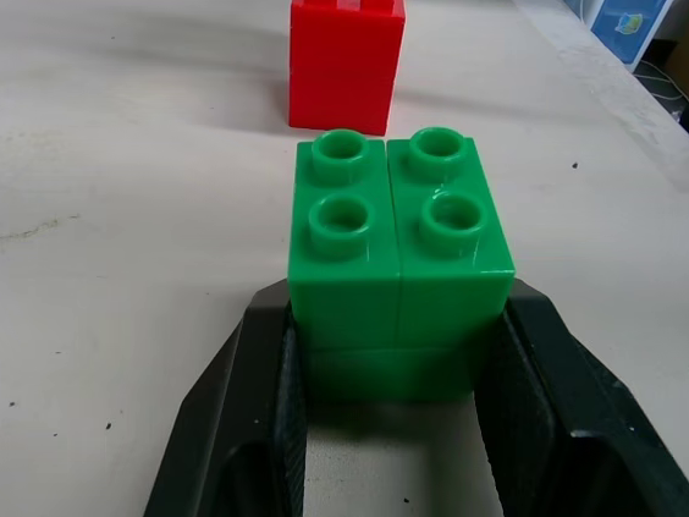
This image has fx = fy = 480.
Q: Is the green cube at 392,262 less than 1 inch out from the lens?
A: No
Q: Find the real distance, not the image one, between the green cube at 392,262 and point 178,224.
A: About 2.5 inches.
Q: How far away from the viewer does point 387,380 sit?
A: 3.4 inches from the camera.
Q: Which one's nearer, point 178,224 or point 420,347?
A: Going with point 420,347.
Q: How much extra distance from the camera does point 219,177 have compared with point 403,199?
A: Roughly 1.9 inches.
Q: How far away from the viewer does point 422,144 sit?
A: Roughly 3.4 inches from the viewpoint.
